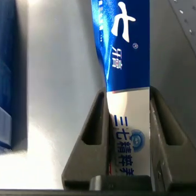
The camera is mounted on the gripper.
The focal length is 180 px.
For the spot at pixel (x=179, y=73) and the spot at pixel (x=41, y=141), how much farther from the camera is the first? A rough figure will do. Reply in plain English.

About 2 inches.

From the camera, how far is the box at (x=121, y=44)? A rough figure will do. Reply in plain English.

Estimated at 4 inches.

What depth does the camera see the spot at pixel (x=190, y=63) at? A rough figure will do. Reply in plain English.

It's 10 inches away.

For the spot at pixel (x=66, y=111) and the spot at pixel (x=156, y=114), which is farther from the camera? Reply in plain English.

The spot at pixel (x=66, y=111) is the farther one.

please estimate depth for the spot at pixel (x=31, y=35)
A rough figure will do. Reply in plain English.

Approximately 10 inches.

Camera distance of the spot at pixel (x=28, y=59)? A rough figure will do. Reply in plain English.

9 inches or so.

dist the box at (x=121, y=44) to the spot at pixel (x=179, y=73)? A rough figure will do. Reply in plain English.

Straight line: 7 inches.

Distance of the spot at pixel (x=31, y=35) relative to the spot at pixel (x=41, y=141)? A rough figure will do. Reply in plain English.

roughly 6 inches

